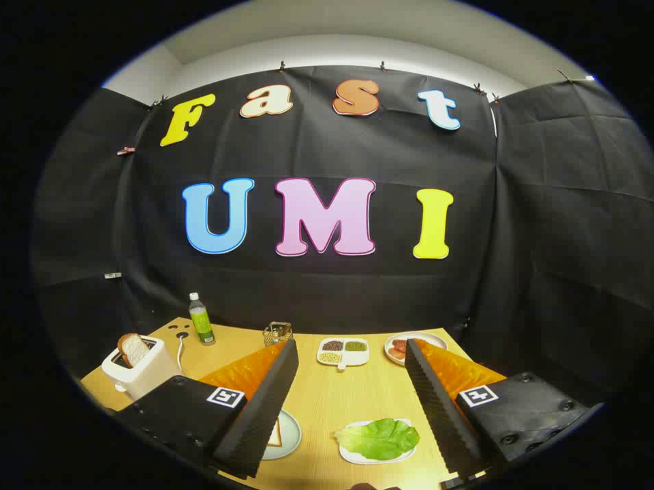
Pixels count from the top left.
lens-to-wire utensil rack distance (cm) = Not in frame.
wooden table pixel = (350, 401)
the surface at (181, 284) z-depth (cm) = 85
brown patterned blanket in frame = False.
